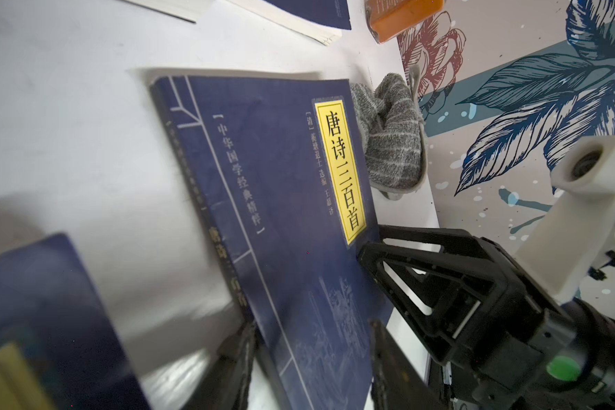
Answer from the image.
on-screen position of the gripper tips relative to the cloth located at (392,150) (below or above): below
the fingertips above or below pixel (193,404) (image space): above
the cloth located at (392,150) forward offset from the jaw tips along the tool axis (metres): 0.142
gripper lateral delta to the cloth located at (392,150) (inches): 2.9 right
